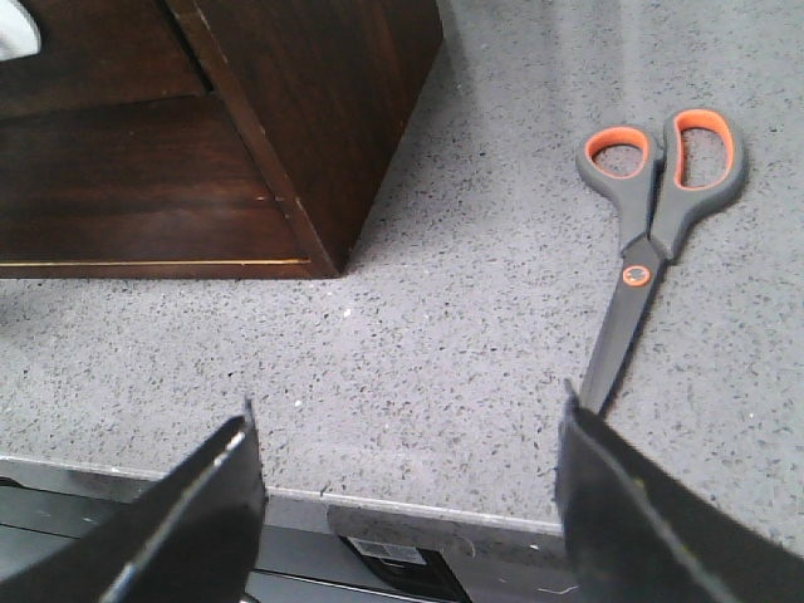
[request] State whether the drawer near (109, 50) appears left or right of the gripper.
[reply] Pretty sure it's left.
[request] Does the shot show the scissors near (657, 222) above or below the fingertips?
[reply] The scissors near (657, 222) appears above the fingertips in the shot.
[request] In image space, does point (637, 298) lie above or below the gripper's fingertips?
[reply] In the frame, point (637, 298) is above the gripper's fingertips.
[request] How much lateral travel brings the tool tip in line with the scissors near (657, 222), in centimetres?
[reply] I'd say 11.4 centimetres right.
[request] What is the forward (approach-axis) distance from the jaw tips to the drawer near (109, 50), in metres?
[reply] Around 0.166 metres forward.
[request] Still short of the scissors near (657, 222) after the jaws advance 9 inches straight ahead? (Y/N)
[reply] N
